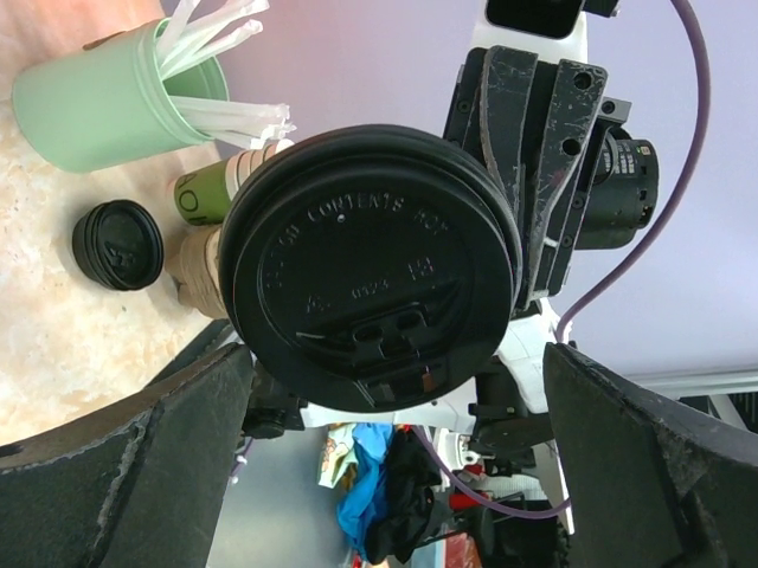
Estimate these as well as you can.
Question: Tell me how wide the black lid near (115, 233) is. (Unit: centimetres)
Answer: 8.9 cm.

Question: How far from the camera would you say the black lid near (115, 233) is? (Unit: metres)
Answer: 0.509 m.

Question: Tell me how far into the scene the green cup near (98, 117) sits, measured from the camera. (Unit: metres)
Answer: 0.446 m.

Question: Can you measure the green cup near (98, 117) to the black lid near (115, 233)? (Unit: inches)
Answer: 4.6 in.

